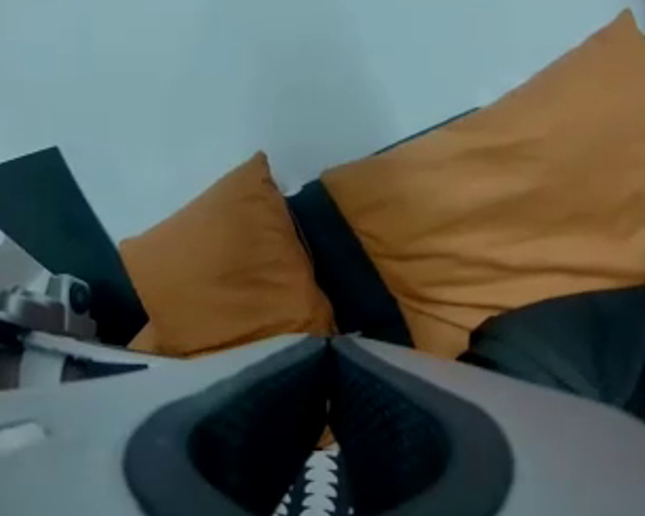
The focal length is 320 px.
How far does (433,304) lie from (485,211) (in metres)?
0.144

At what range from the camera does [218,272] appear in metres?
0.536

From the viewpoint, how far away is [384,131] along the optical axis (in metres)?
0.530

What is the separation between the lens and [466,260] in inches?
14.81

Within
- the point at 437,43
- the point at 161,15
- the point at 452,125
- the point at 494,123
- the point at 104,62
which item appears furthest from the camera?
the point at 104,62

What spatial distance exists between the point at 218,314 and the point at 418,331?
323mm

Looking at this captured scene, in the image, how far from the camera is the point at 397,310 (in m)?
0.568

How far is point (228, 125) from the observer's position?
57.9cm

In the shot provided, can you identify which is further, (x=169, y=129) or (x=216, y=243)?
(x=169, y=129)

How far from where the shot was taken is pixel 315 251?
0.575m

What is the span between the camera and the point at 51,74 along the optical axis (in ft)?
1.936

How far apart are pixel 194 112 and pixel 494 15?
1.950 feet

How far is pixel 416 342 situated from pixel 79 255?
2.689ft

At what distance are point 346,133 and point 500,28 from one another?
1.085ft

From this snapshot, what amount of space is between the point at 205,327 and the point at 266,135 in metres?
0.370

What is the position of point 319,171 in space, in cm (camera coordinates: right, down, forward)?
(-0.7, -16.4, 59.3)

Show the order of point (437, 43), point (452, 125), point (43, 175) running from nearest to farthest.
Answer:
point (452, 125) < point (437, 43) < point (43, 175)

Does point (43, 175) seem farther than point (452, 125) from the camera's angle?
Yes

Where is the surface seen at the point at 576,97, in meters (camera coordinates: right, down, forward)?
(0.310, -0.177, 0.288)

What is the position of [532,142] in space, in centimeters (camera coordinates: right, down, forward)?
(24.3, -12.3, 30.8)

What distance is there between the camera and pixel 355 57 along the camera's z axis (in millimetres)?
469

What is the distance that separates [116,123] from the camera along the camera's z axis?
24.62 inches

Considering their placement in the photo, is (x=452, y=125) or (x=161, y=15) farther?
(x=161, y=15)
